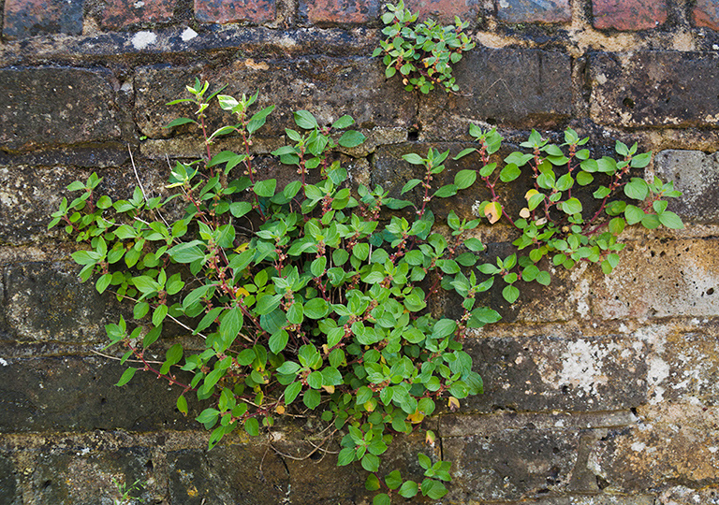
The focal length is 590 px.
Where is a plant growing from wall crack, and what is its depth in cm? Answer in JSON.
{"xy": [335, 277], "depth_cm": 43.4}
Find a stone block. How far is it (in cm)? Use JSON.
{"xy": [281, 90], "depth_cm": 48.0}
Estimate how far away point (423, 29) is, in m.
0.47
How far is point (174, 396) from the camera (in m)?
0.49
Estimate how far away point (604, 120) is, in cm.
48.8
